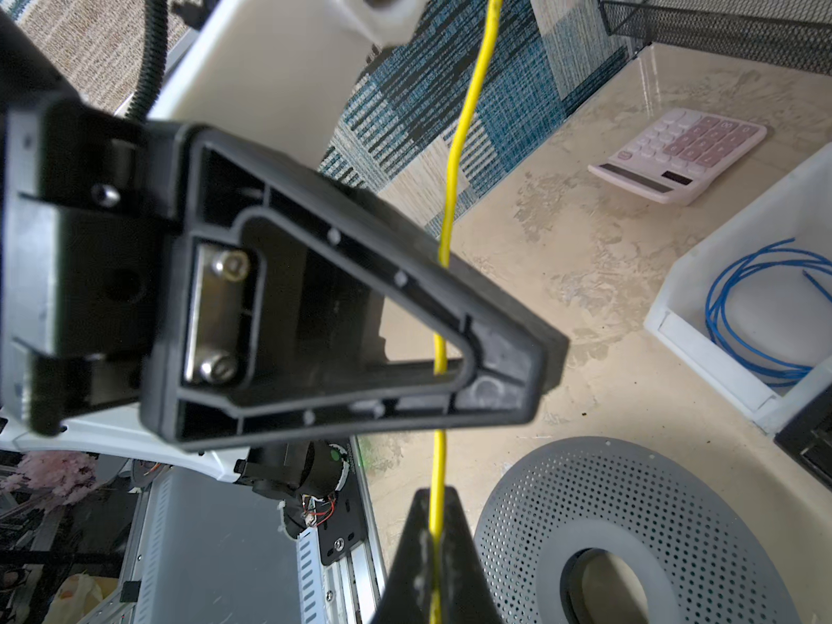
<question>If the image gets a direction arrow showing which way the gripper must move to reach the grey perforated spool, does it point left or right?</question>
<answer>right</answer>
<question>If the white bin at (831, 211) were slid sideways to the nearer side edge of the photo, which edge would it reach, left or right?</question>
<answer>right</answer>
